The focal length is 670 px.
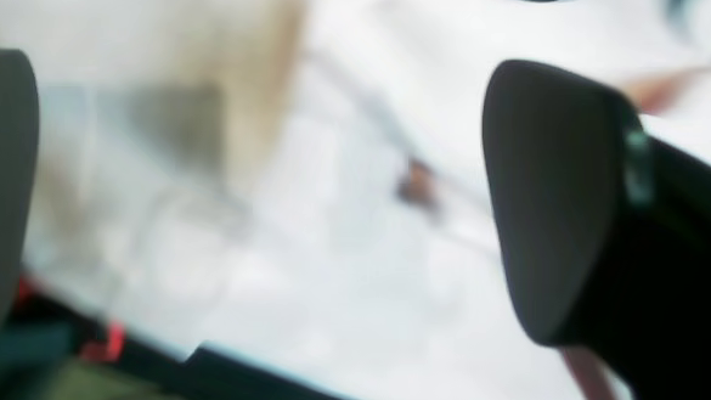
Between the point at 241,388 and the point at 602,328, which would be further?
the point at 241,388

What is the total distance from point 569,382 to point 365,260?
8.2 cm

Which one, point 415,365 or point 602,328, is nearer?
point 602,328

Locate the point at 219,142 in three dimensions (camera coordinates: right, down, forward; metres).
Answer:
(-0.044, -0.018, 0.209)

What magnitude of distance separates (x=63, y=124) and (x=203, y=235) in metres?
0.058

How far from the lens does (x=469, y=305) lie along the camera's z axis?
23.3 cm

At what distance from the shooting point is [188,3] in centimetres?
19.1

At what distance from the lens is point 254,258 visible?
0.734 feet

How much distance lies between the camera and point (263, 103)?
0.204m

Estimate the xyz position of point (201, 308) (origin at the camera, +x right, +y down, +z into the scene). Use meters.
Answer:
(-0.054, 0.037, 0.228)

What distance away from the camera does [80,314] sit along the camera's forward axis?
0.722 feet

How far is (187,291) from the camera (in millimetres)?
226

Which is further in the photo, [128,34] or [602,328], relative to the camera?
[128,34]

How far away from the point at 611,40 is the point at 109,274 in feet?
0.570

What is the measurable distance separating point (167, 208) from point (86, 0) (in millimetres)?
71

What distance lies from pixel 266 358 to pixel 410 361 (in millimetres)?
50

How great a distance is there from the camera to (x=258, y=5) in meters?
0.192

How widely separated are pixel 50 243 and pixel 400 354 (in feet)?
0.413

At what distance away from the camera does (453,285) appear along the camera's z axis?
23.0 cm

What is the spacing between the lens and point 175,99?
202 millimetres

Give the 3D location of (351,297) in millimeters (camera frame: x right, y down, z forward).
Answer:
(-2, 33, 230)
